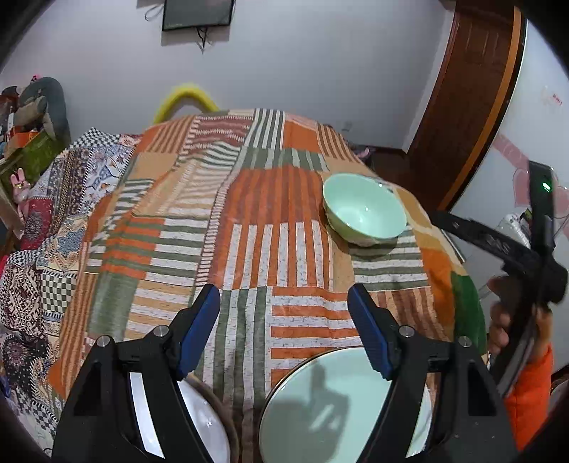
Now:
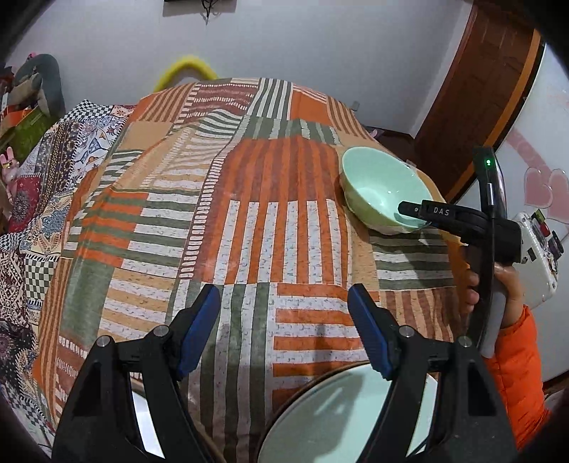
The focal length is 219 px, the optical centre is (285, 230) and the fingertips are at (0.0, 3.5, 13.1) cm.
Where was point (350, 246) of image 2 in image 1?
[331, 257]
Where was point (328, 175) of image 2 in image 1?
[313, 199]
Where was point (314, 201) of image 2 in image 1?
[301, 222]
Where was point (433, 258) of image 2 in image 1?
[408, 263]
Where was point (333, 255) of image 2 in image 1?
[316, 264]
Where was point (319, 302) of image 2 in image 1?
[305, 300]
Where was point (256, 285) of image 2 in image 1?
[256, 288]
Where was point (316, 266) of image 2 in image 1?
[302, 273]
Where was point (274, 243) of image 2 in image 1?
[270, 256]
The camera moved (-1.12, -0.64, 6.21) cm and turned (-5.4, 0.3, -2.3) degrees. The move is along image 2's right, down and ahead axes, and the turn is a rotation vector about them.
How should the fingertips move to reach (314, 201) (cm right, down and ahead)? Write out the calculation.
Same point in image 1: (301, 222)
Lens distortion: small
Corrected for the turn = (301, 222) rotated by (5.4, -0.3, 2.3) degrees = (301, 202)
Parallax in x = 301 - 314 = -13 px
Pixels from centre = 301 - 285 = 16 px
Depth = (focal length * move right - pixels from centre * move ahead) / parallax = (219 * (-1.12) - 16 * 6.21) / (-13) = (-245.28 - 99.36) / (-13) = -344.64 / (-13) = 26.5 cm
Right of the camera = (x - centre x) * depth / focal length = (314 - 285) * 26.5 / 219 = 3.5 cm
Down from the camera = (y - centre y) * depth / focal length = (201 - 230) * 26.5 / 219 = -3.5 cm
From the fingertips = (right, down, depth) - fingertips = (3.5, -3.5, 26.5) - (0.0, 3.5, 13.1) = (3.5, -7.0, 13.4) cm
Would closing now pinch that exact spot? no
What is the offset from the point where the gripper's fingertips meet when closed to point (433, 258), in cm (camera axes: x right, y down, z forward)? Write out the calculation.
Same point in image 1: (408, 263)
Lens distortion: too large to triangulate
Depth ≈ 24.4 cm
Right of the camera ≈ 20.0 cm
Down from the camera ≈ 3.8 cm
From the fingertips = (right, down, depth) - fingertips = (20.0, 3.8, 24.4) - (0.0, 3.5, 13.1) = (20.0, 0.3, 11.3) cm
Would closing now pinch that exact spot? no
